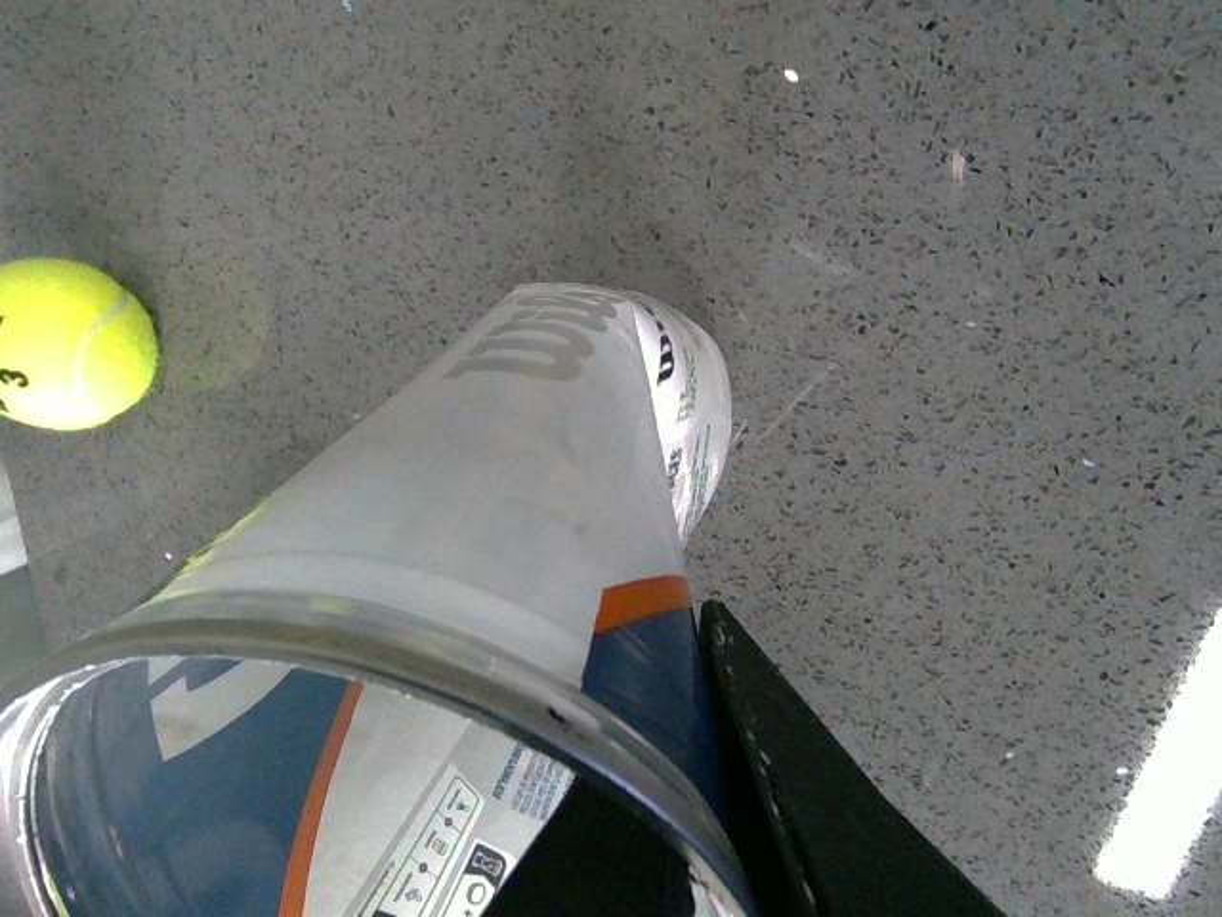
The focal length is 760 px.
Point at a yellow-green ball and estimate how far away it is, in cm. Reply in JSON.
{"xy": [79, 342], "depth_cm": 29.6}
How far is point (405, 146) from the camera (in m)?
0.269
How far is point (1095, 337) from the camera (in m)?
0.211
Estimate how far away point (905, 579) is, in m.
0.252
